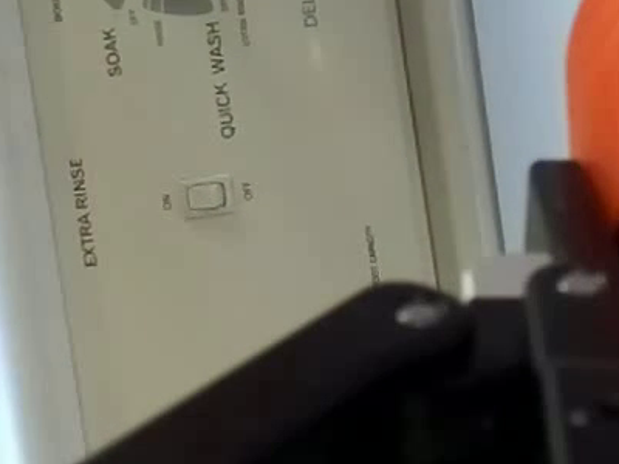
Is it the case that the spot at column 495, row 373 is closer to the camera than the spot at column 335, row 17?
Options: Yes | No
Yes

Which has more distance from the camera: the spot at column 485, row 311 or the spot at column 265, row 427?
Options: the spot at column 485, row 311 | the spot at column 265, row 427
the spot at column 485, row 311

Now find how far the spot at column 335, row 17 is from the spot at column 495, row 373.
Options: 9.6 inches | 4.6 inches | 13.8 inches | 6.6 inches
13.8 inches

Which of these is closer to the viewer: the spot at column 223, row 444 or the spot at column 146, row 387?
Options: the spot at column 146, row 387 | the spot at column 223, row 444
the spot at column 223, row 444

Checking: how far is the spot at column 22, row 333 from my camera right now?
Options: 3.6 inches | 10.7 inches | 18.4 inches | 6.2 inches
18.4 inches

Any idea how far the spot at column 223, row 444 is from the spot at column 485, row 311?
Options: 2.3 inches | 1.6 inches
1.6 inches

